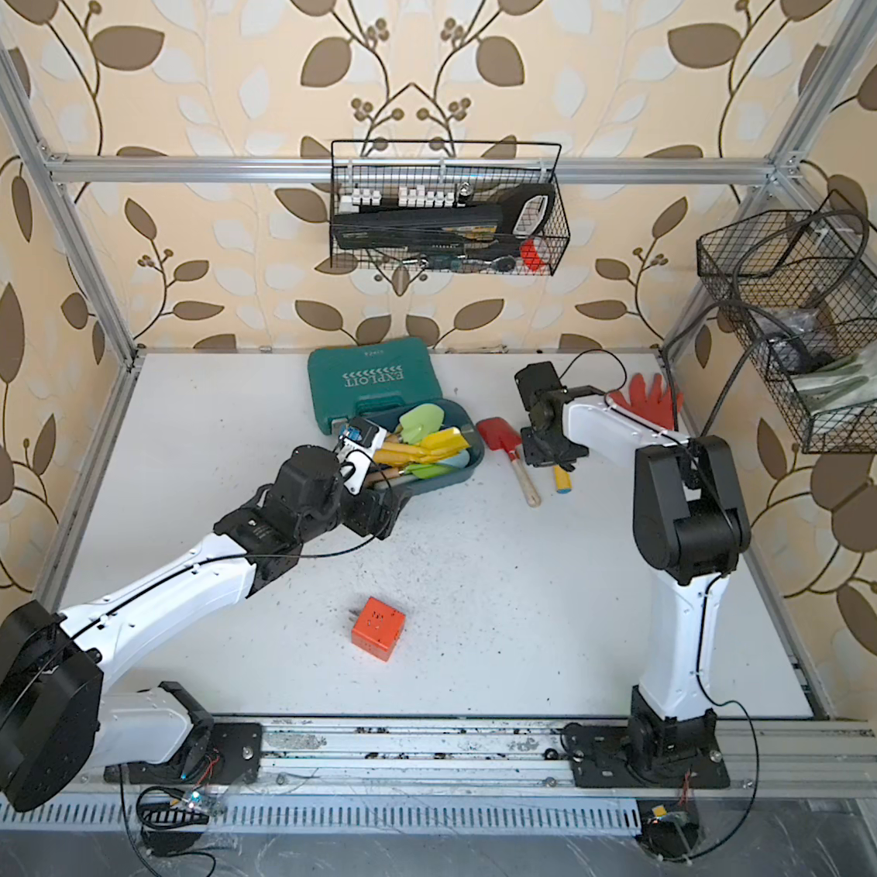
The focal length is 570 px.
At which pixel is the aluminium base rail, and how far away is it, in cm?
(427, 755), 76.5 cm
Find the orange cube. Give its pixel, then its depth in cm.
(378, 627), 80.8 cm
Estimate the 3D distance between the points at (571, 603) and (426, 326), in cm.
61.4
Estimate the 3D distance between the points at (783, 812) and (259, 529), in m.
0.750
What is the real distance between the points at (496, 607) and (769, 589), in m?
0.474
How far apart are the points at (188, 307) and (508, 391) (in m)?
0.681
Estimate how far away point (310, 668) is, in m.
0.835
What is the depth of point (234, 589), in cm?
55.8
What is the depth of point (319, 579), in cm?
91.8
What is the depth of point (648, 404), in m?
1.140
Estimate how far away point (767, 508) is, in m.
0.984
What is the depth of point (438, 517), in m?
0.983
